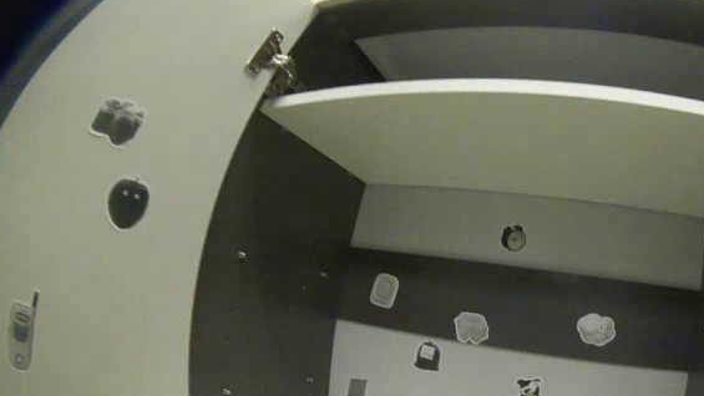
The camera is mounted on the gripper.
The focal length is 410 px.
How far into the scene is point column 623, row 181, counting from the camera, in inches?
14.5 in.

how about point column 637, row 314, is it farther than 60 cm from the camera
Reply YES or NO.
NO

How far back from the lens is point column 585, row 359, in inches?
It's about 14.8 in away.

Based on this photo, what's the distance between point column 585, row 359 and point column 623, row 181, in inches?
Close to 10.0 in.

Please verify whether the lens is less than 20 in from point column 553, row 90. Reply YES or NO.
YES

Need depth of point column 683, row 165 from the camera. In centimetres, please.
Roughly 28.7 cm.

